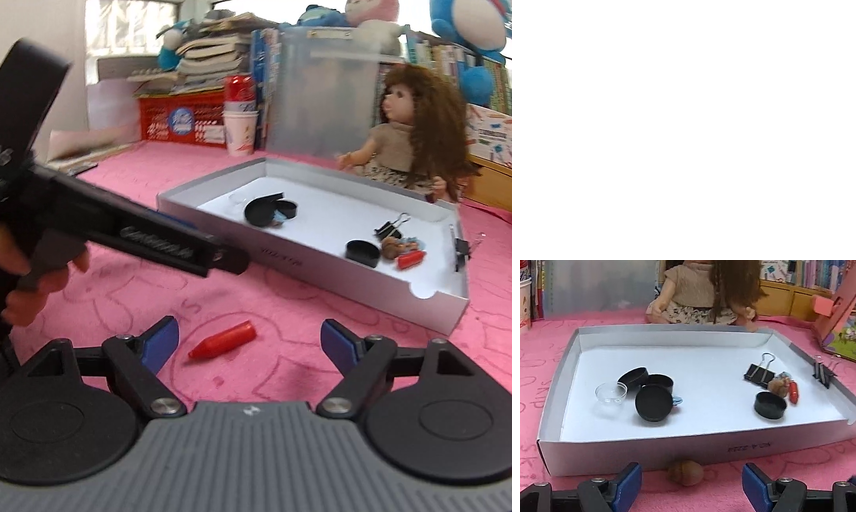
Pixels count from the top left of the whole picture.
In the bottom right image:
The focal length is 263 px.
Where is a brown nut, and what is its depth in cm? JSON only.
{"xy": [685, 472], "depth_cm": 17.3}
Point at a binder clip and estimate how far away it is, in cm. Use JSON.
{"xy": [759, 375], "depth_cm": 31.1}
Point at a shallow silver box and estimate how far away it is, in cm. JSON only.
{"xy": [660, 450], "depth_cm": 17.5}
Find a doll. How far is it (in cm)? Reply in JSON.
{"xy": [706, 274], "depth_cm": 41.9}
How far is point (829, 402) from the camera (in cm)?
29.2
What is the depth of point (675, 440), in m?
0.172
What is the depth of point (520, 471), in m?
0.167
